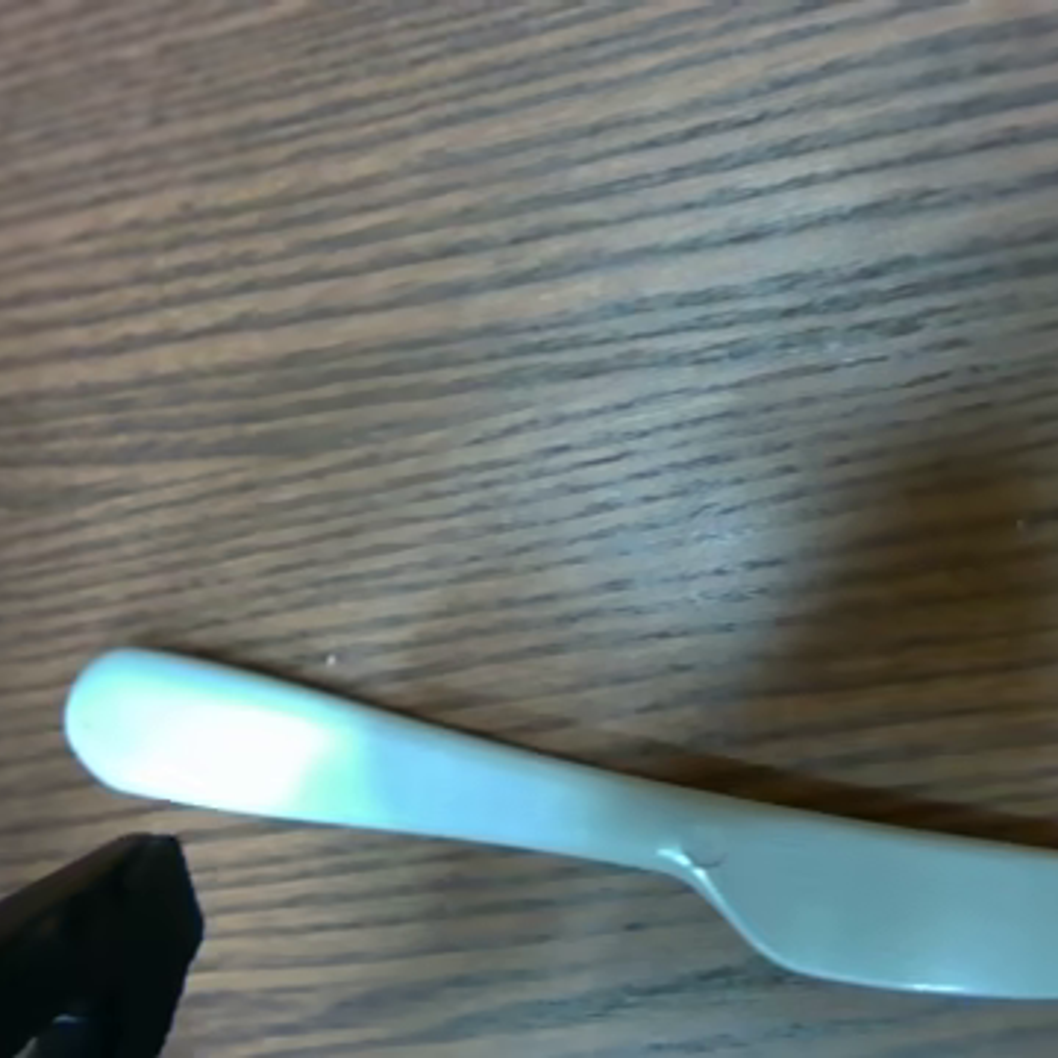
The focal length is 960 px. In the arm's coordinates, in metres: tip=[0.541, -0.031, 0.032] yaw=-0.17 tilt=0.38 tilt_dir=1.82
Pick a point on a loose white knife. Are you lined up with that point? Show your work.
Loose white knife: pixel (586, 809)
Spot straight below the gripper: (675, 756)
Error right in the picture: about -0.012 m
Error up in the picture: about -0.008 m
Picture right, in the arm's axes = (cos(yaw), sin(yaw)) = (cos(-0.17), sin(-0.17)) = (0.986, -0.169)
Picture up, in the arm's axes = (-sin(yaw), cos(yaw)) = (0.169, 0.986)
Move = error right * picture right + error up * picture up = -0.012 * (0.986, -0.169) + (-0.008) * (0.169, 0.986) = (-0.013, -0.006) m
Target = tip + move = (0.541, -0.031) + (-0.013, -0.006) = (0.528, -0.037) m
Length of the move = sqrt((-0.013)^2 + (-0.006)^2) = 0.014 m
Lined up (within 0.02 m)? 0.014 < 0.02, so yes
